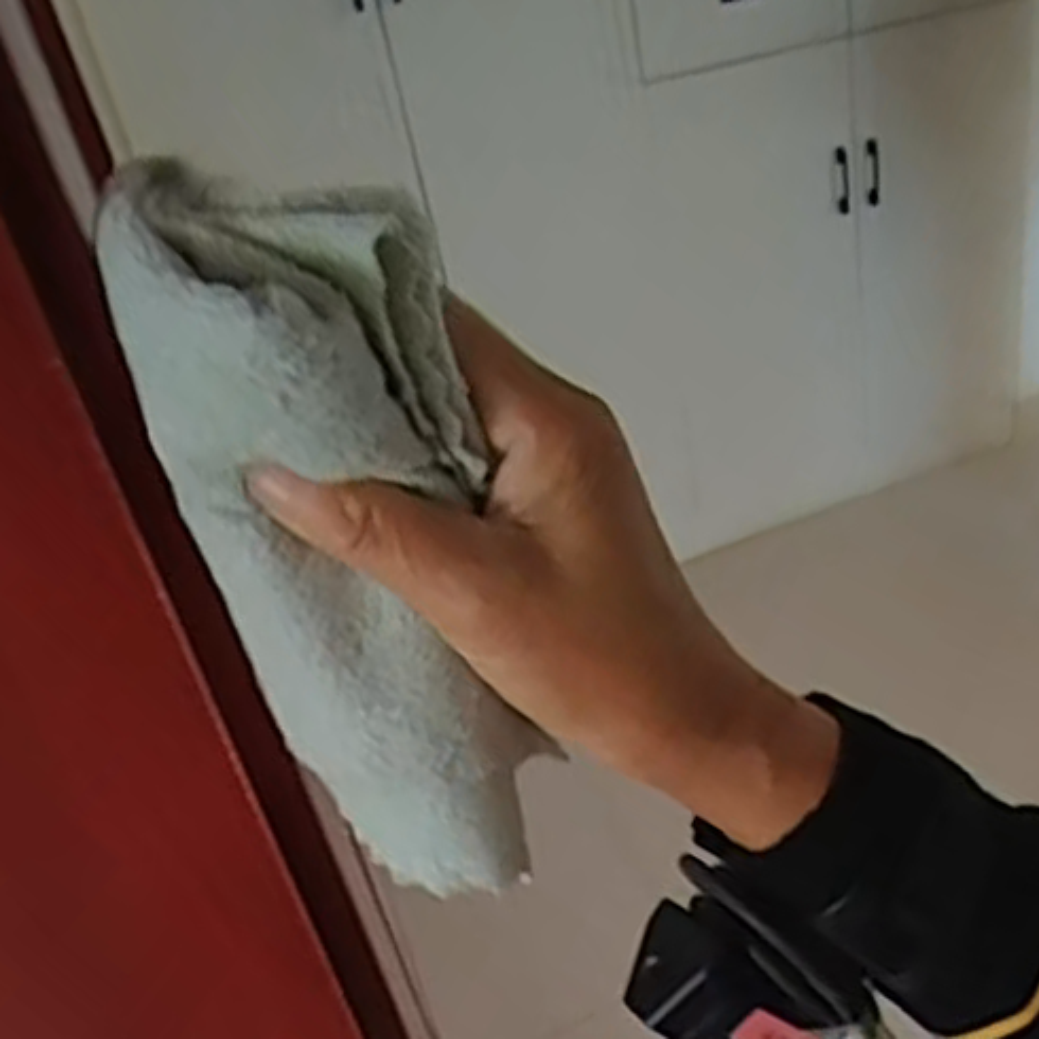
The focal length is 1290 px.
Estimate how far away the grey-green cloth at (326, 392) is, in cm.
28.2
